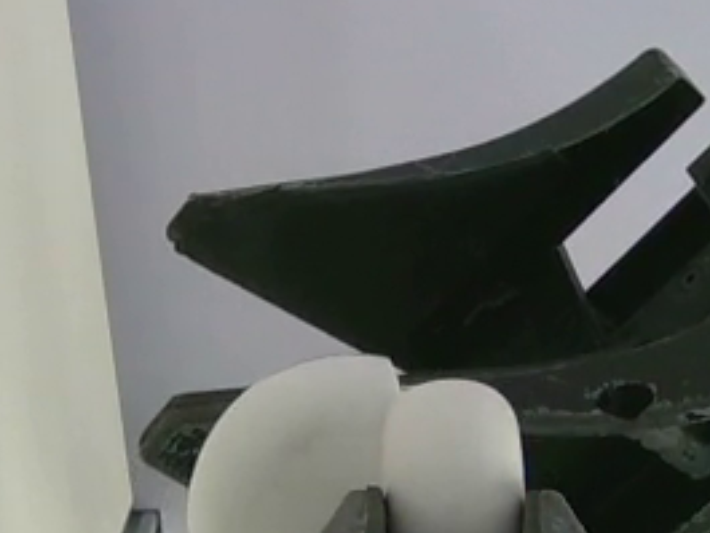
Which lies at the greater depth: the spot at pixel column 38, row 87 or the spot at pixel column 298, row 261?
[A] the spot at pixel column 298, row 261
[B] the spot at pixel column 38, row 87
B

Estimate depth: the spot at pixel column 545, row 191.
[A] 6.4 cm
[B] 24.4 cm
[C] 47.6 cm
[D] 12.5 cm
B

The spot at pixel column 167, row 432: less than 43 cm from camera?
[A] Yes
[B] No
A

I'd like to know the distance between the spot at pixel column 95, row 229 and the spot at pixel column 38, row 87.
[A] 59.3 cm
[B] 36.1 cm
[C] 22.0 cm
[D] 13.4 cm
D

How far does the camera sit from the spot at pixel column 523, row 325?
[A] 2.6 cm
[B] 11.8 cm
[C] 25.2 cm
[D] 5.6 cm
C

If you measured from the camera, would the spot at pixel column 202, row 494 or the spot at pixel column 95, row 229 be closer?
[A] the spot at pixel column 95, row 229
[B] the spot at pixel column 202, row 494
B

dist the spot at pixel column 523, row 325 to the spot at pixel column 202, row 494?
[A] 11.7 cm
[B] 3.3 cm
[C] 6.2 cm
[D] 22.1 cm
A

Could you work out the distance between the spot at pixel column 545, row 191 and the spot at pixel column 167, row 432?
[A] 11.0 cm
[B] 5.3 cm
A

